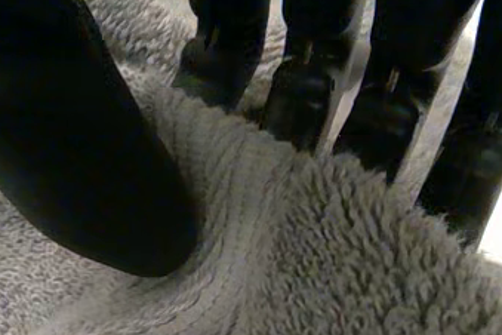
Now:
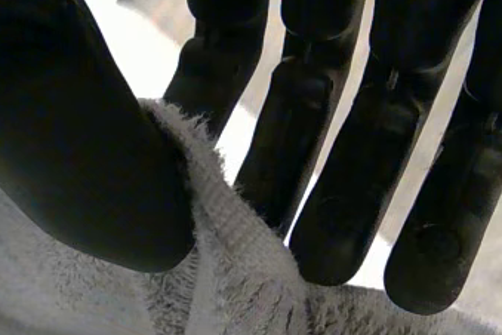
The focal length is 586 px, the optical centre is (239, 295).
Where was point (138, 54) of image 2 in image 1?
out of view
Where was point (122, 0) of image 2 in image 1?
out of view
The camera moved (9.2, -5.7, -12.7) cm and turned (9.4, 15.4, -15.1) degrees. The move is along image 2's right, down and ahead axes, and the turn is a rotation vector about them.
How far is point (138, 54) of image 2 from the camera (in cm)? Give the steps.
In image 1: out of view, so can't triangulate
Estimated depth ~ 83.3 cm
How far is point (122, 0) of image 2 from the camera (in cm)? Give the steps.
In image 1: out of view, so can't triangulate
Estimated depth ~ 98.6 cm
